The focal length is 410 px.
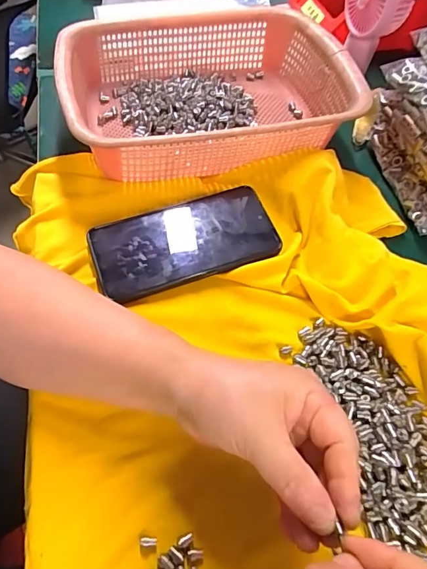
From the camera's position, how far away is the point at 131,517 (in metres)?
0.26

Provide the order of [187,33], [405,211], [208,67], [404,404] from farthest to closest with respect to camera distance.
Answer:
[208,67] > [187,33] > [405,211] > [404,404]

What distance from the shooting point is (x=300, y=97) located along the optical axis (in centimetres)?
49.8

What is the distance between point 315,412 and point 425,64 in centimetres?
34.7

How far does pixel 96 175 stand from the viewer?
40.4cm

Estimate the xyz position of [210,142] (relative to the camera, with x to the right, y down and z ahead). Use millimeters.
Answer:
(-4, -128, 366)

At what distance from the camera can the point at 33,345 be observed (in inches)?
9.85

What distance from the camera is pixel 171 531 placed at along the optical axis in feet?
0.84

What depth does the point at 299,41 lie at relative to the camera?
0.48 metres

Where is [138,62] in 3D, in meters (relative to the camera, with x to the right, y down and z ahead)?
(-0.092, -0.269, 0.480)

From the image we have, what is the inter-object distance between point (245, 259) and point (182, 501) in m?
0.19

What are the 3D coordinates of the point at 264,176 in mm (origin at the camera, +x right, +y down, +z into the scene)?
(47, -104, 396)

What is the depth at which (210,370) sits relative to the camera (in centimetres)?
23.7

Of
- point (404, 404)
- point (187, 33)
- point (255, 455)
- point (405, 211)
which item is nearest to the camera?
point (255, 455)

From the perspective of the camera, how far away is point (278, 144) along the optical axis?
39.2 cm

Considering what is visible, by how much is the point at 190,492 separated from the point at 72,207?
265 millimetres

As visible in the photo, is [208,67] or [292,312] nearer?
[292,312]

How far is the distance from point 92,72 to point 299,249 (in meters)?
0.32

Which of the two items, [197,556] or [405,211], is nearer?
[197,556]

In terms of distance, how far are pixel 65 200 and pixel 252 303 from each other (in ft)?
0.66

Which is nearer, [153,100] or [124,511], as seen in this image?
[124,511]

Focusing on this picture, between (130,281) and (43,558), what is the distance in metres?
0.20

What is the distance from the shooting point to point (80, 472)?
266 mm
